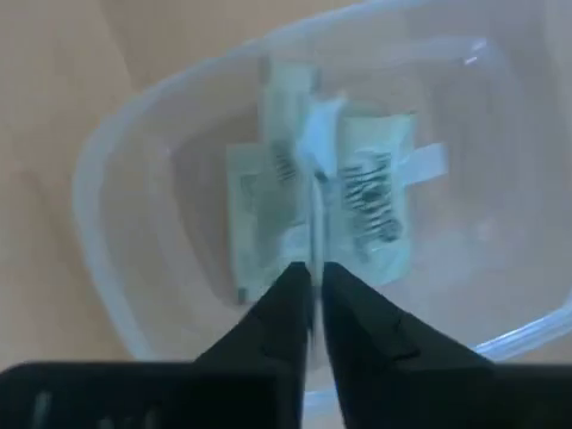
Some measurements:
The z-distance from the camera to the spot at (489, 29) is 0.13 m.
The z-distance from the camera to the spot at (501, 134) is 0.14 m.
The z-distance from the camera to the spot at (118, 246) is 0.14 m.
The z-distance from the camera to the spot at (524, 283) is 0.16 m.
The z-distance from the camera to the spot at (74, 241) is 0.14 m.
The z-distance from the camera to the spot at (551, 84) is 0.14 m.
